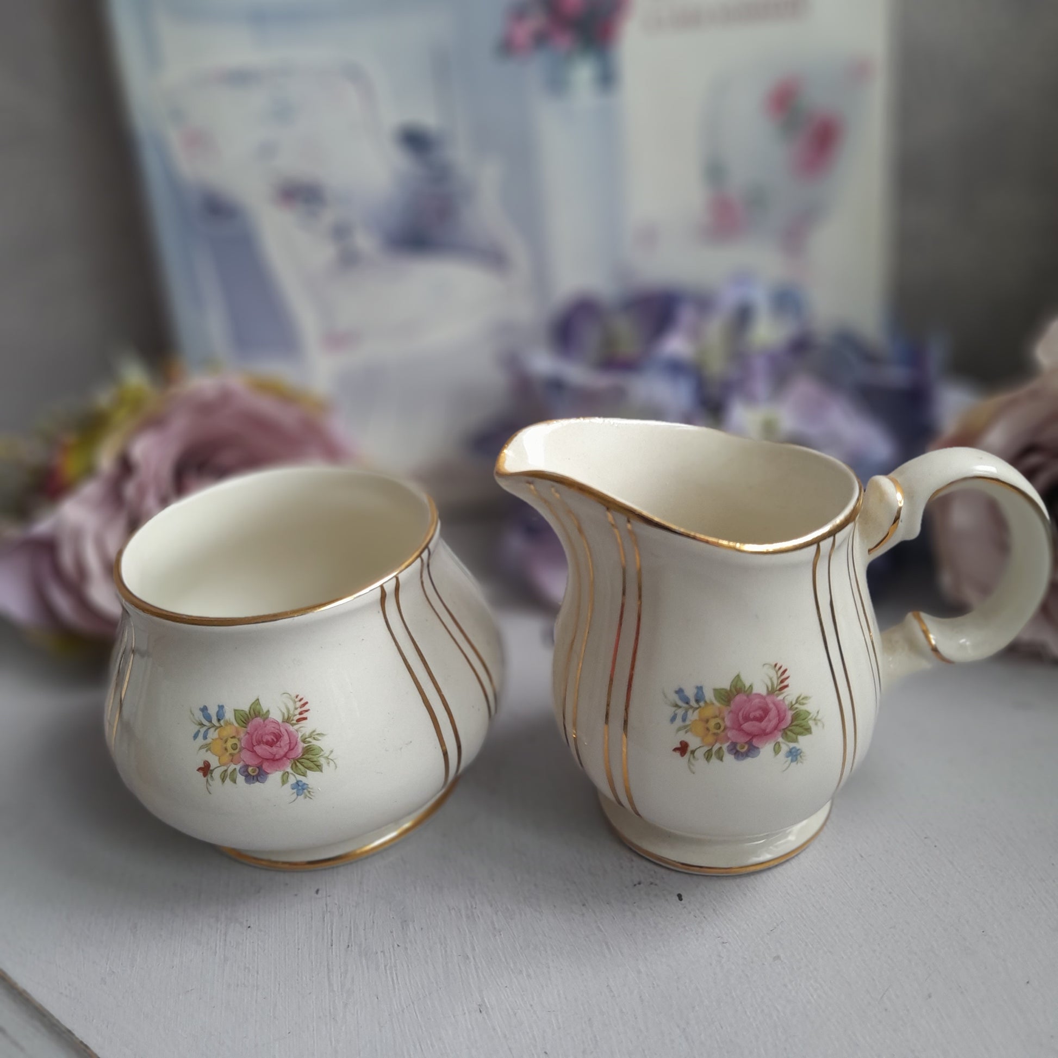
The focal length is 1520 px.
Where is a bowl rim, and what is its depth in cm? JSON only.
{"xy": [297, 609], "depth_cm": 34.6}
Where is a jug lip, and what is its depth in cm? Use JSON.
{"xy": [672, 527], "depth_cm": 32.9}
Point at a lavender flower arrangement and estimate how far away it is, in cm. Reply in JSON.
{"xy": [720, 384], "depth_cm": 49.3}
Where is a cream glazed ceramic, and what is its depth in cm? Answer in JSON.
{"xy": [299, 664], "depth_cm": 35.3}
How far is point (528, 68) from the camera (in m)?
0.526
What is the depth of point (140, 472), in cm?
45.7
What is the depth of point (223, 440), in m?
0.486
